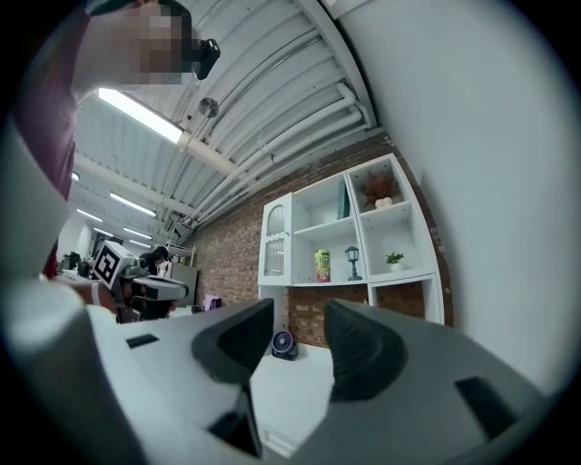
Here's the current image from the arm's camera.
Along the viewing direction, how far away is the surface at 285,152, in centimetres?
131.0 cm

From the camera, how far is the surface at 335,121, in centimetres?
103.0 cm

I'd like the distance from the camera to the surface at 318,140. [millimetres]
1165 mm

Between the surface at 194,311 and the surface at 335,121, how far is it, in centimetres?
289.4 cm

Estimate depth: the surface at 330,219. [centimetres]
100.6 cm

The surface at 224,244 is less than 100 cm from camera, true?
no

